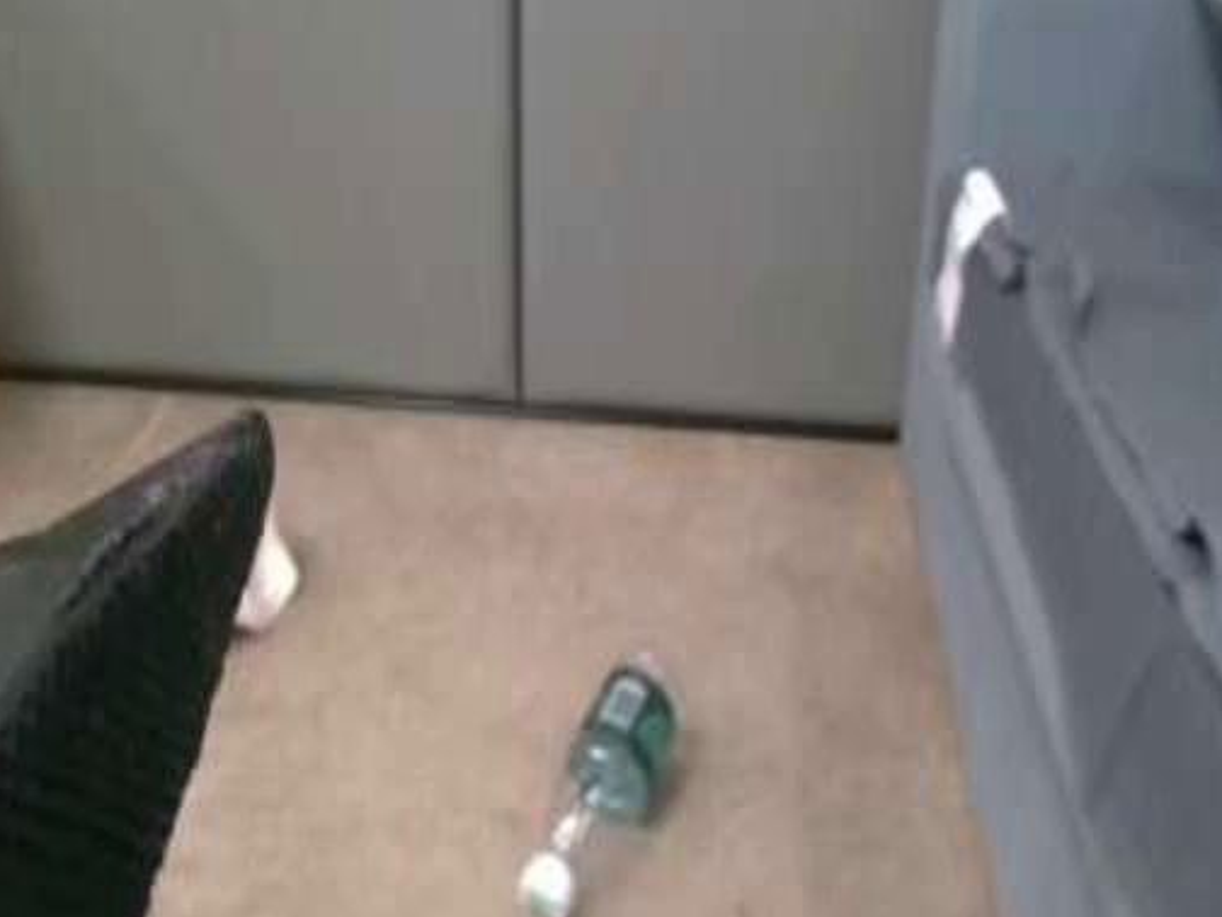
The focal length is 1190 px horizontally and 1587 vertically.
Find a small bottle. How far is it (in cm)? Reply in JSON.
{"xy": [626, 745], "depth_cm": 77.9}
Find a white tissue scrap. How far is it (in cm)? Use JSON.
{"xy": [980, 204], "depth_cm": 79.8}
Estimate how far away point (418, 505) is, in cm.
107.5
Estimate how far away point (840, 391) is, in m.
1.230
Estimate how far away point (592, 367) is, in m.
1.234
